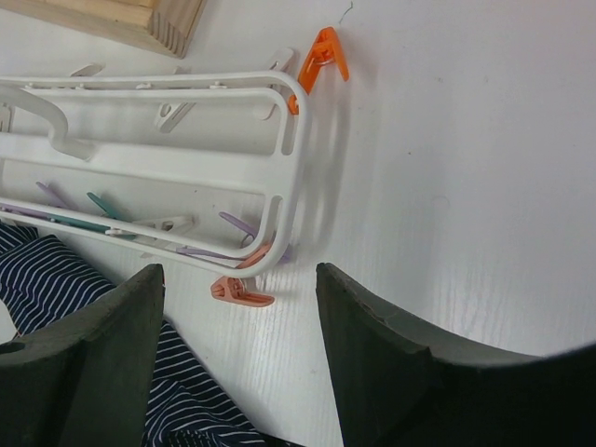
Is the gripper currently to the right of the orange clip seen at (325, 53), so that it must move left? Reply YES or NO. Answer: NO
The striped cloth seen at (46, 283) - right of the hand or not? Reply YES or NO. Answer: NO
